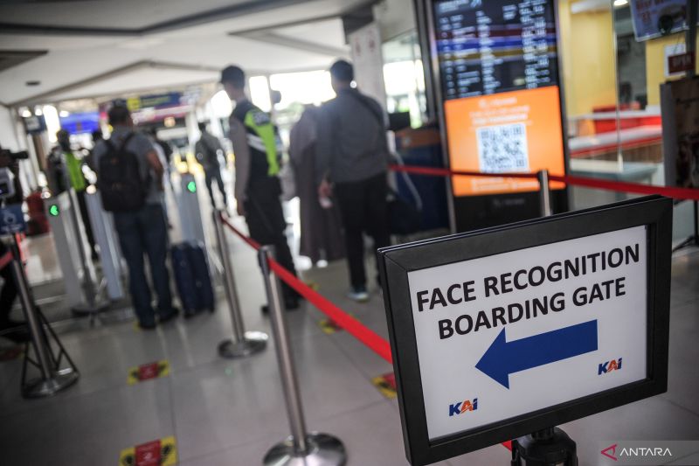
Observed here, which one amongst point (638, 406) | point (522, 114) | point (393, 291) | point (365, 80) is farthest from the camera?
point (365, 80)

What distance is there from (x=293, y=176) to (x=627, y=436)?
362 cm

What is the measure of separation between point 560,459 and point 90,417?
8.92 feet

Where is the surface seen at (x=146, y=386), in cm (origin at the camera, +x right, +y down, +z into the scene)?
(-122, 92, 338)

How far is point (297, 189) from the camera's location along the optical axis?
17.1 ft

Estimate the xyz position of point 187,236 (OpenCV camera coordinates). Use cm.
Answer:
(-162, 3, 564)

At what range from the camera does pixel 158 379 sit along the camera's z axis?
3.47 metres

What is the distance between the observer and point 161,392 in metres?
3.28

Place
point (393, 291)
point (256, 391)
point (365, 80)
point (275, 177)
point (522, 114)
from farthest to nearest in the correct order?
point (365, 80), point (522, 114), point (275, 177), point (256, 391), point (393, 291)

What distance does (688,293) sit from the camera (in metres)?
3.55

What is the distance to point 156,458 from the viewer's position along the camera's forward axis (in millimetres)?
2588

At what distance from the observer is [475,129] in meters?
5.18

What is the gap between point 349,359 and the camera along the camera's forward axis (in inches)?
134

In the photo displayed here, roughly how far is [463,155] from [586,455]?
3.54 meters

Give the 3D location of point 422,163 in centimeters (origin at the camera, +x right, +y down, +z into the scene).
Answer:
(74, -70, 571)

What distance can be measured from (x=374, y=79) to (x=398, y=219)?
211cm

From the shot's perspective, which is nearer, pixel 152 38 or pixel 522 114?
pixel 522 114

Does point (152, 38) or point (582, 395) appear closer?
point (582, 395)

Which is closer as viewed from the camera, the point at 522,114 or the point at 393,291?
the point at 393,291

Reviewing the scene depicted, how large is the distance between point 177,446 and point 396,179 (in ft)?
12.6

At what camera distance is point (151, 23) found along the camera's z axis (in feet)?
20.2

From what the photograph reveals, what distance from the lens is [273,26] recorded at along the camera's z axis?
23.9 feet

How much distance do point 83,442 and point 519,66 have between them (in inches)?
171
